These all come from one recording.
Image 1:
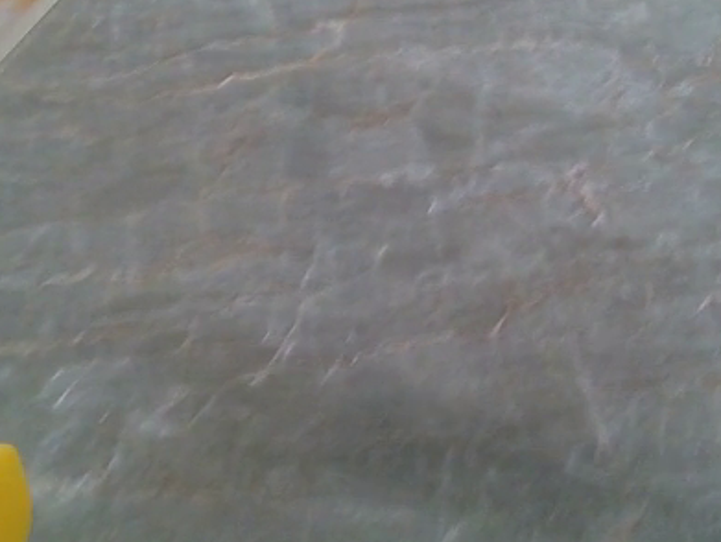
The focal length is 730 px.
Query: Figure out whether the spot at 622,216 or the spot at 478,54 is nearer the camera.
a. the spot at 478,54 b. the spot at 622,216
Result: b
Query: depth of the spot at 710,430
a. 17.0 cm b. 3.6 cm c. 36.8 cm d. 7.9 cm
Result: a
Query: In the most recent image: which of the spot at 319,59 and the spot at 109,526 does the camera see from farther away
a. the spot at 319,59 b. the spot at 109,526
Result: a
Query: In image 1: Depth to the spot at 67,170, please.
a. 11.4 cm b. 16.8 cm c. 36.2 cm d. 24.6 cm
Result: d
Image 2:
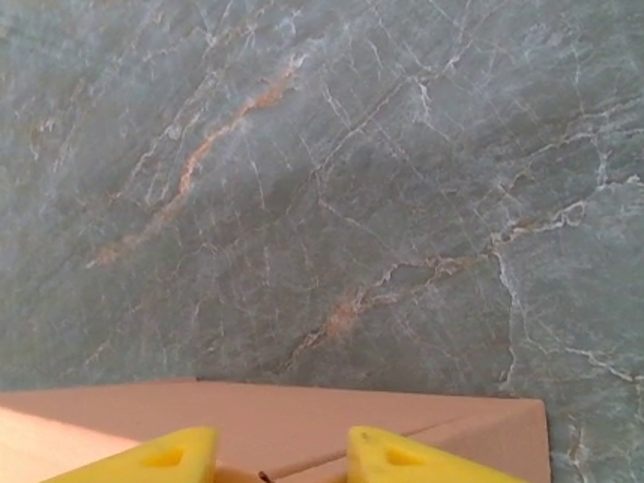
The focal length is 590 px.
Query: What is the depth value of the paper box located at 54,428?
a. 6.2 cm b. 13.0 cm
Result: b
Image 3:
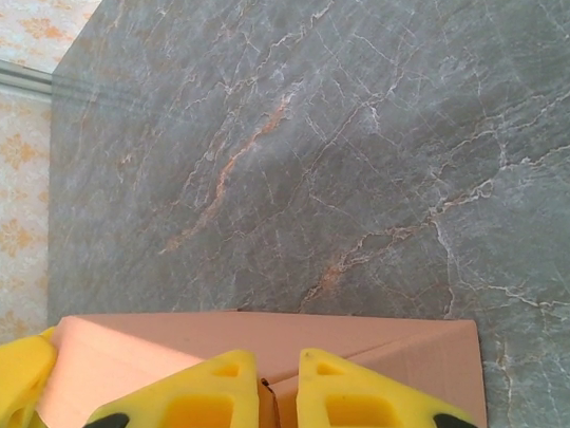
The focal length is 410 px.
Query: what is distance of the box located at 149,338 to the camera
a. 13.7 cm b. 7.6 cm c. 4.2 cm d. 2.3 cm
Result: a
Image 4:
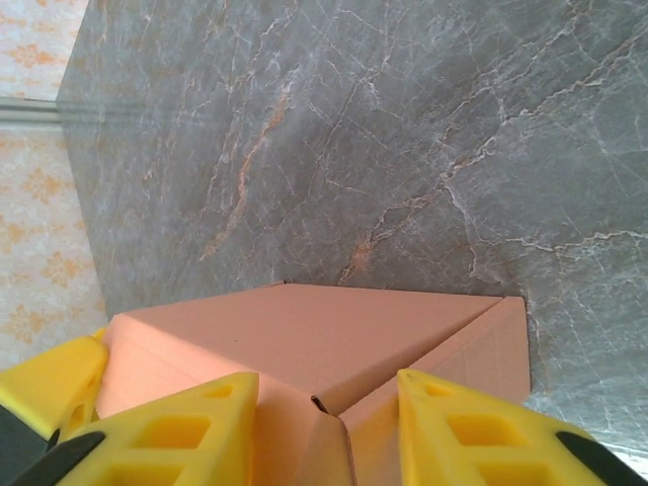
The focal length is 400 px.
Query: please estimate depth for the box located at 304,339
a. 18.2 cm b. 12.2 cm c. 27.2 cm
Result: b
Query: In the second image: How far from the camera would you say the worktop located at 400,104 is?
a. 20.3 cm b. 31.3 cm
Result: a
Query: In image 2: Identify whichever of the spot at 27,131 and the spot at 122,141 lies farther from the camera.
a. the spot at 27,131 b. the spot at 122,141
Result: a
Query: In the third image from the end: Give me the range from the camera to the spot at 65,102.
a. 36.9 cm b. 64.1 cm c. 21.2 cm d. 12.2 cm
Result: a
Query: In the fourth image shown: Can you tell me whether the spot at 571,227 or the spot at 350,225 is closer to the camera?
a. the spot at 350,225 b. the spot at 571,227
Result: b
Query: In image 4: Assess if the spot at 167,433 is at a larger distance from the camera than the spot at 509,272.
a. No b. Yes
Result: a
